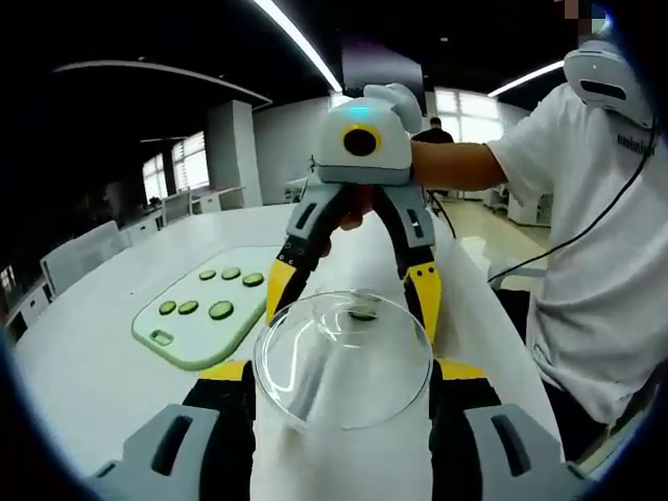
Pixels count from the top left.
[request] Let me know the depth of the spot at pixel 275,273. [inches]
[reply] That's 6.1 inches.
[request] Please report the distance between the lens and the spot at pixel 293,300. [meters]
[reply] 0.156 meters from the camera.
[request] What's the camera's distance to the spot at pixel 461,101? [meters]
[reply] Roughly 3.386 meters.
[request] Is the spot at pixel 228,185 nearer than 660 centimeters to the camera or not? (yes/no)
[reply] yes
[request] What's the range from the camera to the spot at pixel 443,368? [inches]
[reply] The depth is 3.5 inches.
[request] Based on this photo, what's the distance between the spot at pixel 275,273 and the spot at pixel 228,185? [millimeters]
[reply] 4479 millimeters or so.
